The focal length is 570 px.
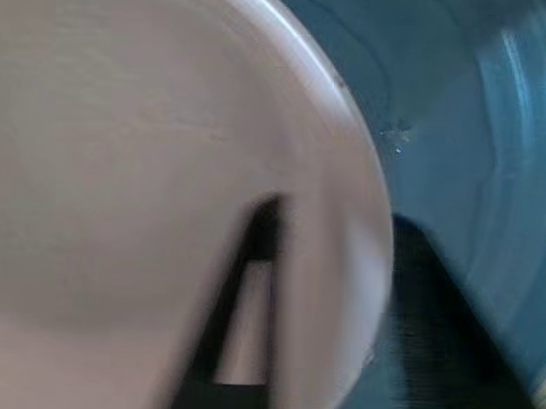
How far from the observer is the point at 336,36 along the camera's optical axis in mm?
136

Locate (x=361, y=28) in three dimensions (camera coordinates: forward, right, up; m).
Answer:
(0.133, 0.020, 0.040)

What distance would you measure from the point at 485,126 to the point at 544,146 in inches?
0.62

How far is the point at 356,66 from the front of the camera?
5.39 inches

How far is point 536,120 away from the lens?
0.455 ft

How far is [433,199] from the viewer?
14.9 centimetres

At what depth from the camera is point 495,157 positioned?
0.143m

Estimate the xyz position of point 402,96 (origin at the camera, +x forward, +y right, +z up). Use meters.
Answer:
(0.137, 0.031, 0.026)

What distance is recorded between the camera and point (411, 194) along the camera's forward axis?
0.148 m

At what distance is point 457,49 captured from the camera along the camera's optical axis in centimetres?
13.3

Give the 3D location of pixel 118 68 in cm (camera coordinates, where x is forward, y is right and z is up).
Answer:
(13.8, -3.6, 3.2)

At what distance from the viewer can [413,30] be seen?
132 millimetres

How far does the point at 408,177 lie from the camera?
0.480 feet
